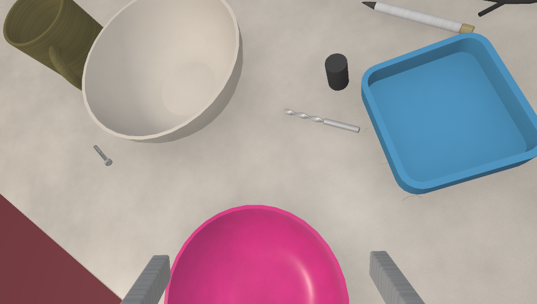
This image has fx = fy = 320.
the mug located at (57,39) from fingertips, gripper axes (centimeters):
20 to the left, 13 up, 17 forward
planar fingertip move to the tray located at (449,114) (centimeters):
15 to the right, 7 up
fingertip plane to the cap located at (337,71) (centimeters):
13
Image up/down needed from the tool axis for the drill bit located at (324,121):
up
